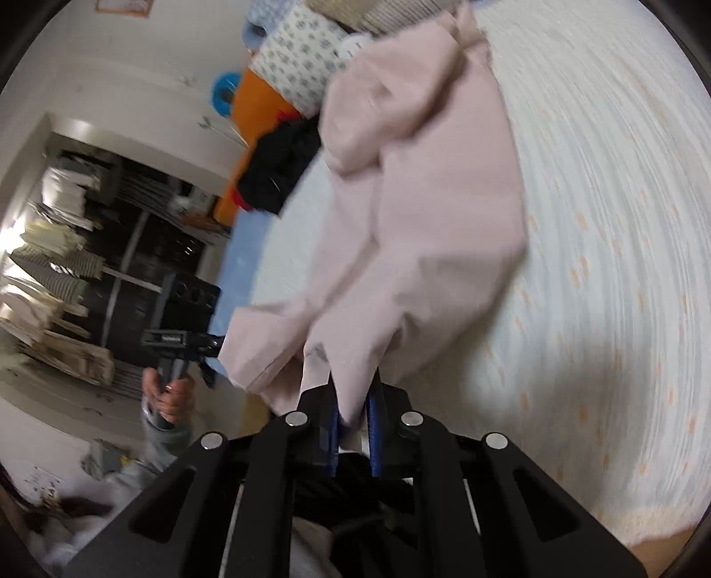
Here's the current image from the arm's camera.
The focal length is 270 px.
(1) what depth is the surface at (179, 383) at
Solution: 264 millimeters
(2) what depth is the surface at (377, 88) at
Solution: 272 millimeters
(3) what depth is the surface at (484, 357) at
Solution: 166 millimeters
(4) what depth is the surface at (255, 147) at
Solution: 1043 millimeters
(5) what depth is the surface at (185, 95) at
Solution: 1193 millimeters
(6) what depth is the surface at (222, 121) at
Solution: 1416 millimeters
